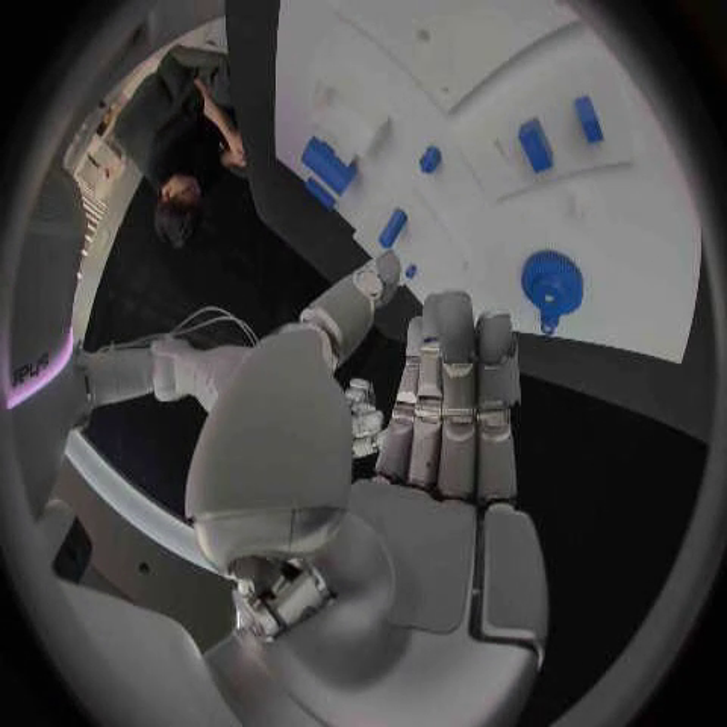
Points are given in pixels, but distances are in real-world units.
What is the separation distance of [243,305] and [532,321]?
3.366ft

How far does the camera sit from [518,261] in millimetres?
160

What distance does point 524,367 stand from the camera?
309mm

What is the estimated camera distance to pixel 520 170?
0.093m

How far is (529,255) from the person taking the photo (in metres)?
0.146

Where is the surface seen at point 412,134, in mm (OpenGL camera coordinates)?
(39, 153, -129)

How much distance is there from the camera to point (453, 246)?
0.207 metres

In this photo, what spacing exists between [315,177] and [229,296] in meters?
0.822

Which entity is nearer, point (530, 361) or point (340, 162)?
point (340, 162)

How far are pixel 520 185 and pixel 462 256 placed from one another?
109 mm

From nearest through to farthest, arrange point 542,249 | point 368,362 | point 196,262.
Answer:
point 542,249
point 196,262
point 368,362

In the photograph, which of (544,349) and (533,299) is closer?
(533,299)

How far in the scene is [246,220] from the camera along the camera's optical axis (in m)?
0.823

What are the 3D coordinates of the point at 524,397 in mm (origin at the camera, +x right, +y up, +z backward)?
(452, -78, -482)

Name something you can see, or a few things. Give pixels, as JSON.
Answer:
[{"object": "short stem", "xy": [550, 282]}]

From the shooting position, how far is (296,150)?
21.4 cm

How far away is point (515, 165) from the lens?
0.093m
